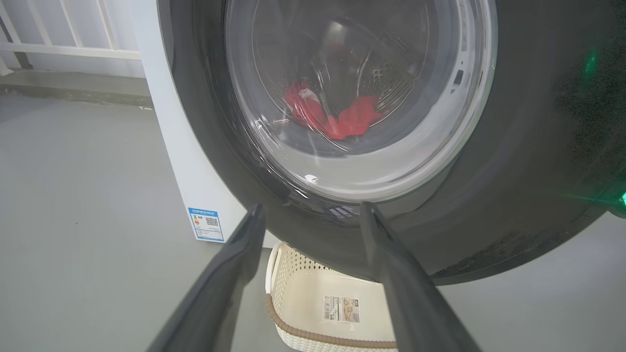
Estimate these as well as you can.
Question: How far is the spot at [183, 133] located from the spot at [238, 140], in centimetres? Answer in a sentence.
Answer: Between the spot at [183, 133] and the spot at [238, 140], the distance is 11.5 centimetres.

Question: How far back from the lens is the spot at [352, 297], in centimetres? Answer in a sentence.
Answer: Looking through the camera, the spot at [352, 297] is about 52.6 centimetres away.

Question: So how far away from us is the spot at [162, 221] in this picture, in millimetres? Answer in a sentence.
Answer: The distance between the lens and the spot at [162, 221] is 661 millimetres.

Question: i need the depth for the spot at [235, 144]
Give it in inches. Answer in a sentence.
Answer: Measured from the camera, the spot at [235, 144] is 15.1 inches away.

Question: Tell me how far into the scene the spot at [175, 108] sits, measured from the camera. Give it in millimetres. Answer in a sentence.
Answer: In this image, the depth of the spot at [175, 108] is roughly 389 millimetres.

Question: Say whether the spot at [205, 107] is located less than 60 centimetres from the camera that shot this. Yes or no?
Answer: yes

